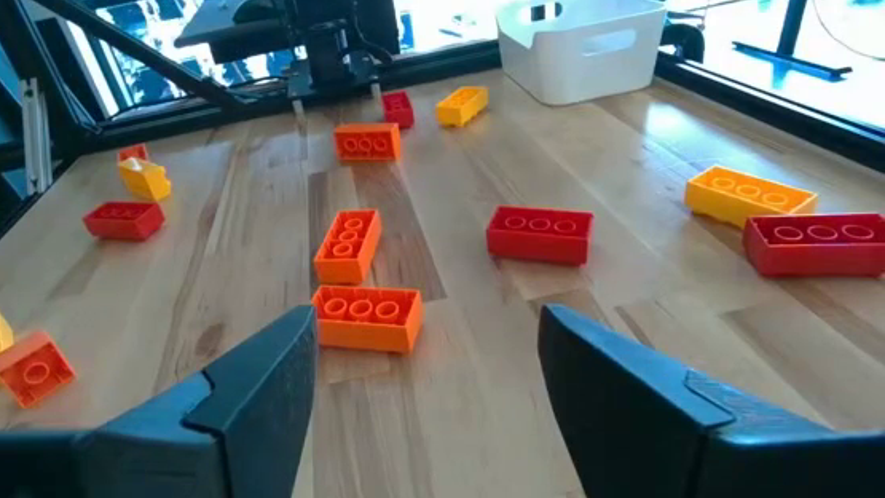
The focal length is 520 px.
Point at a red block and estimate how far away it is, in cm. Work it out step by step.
Position in the image: (542, 235)
Opposite edges: (488, 228), (588, 239)
Size in the image = √((588 - 488)² + (239 - 228)²) = 101 px
Real size ≈ 6.2 cm
Depth = focal length × real size / size in the image = 520 × 6.2 / 101 = 31.9 cm
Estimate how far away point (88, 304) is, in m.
0.39
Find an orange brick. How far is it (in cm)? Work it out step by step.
Position in the image: (32, 369)
Opposite edges: (15, 344), (49, 394)
Size in the image = √((49 - 15)² + (394 - 344)²) = 60 px
Real size ≈ 3.6 cm
Depth = focal length × real size / size in the image = 520 × 3.6 / 60 = 31.2 cm
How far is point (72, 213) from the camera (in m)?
0.54
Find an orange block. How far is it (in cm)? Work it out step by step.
Position in the image: (369, 316)
Opposite edges: (365, 348), (368, 288)
Size in the image = √((368 - 365)² + (348 - 288)²) = 60 px
Real size ≈ 3.7 cm
Depth = focal length × real size / size in the image = 520 × 3.7 / 60 = 32.1 cm
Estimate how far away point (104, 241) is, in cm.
47.5
